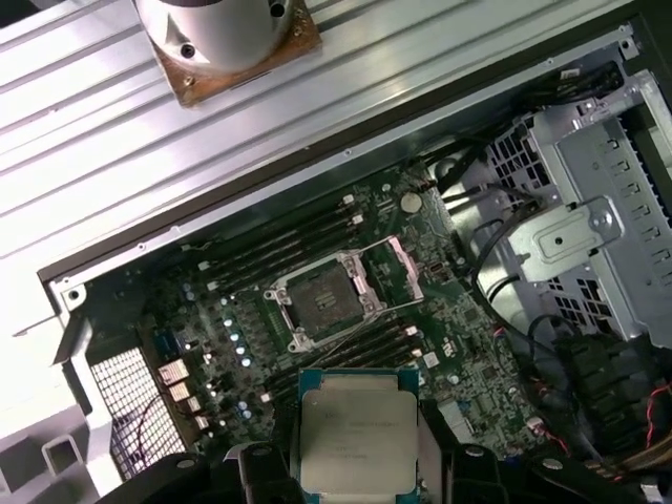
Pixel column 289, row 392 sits 39.2 cm from the camera.
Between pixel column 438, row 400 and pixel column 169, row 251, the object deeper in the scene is pixel column 438, row 400.
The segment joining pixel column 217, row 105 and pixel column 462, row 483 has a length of 41.5 cm.
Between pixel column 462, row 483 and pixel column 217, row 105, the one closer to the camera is pixel column 462, row 483.
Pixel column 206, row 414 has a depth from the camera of 38.9 cm.
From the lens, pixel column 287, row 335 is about 39.8 cm away.
